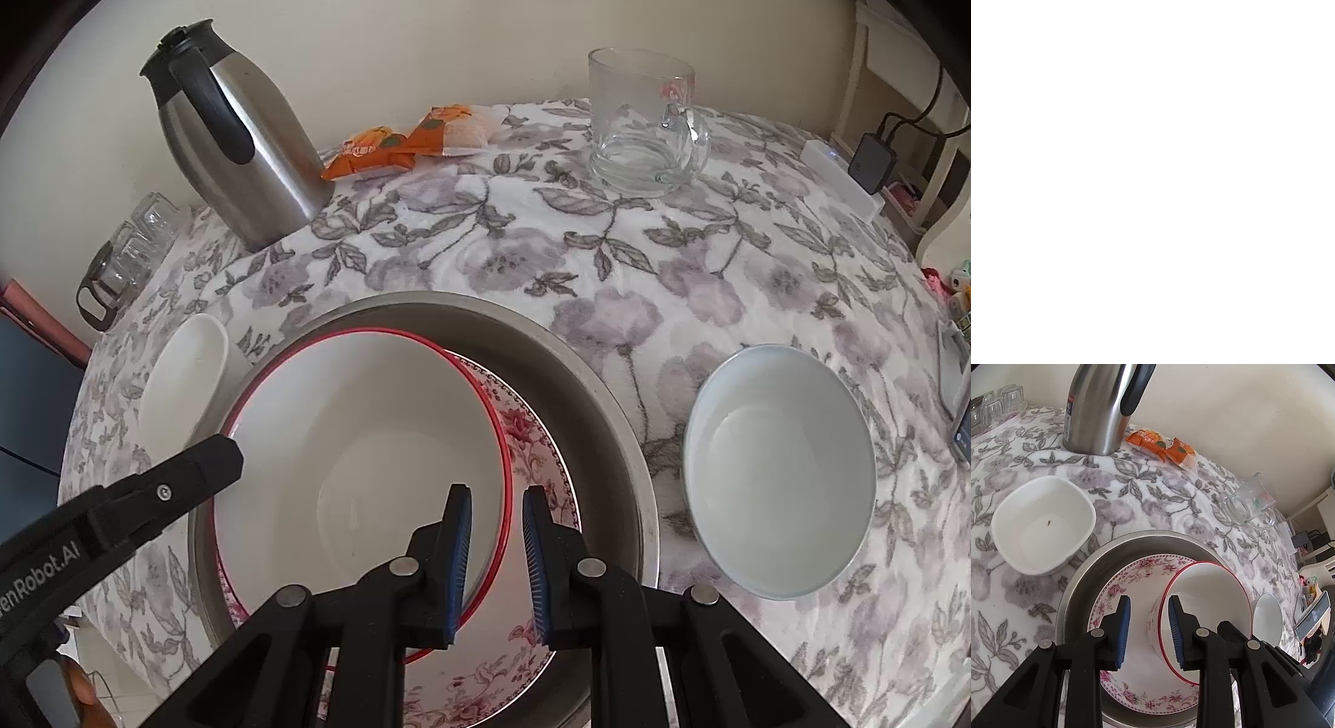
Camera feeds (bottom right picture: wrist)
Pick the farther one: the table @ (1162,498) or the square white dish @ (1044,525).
table
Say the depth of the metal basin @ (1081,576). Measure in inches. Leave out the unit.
6
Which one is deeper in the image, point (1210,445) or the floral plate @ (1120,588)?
point (1210,445)
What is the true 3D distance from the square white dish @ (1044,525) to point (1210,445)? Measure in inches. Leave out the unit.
20
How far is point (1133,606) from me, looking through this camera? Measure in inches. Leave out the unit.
7
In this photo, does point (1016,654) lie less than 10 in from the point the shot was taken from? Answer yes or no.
yes
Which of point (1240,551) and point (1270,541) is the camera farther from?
point (1270,541)
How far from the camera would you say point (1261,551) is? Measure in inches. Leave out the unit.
15
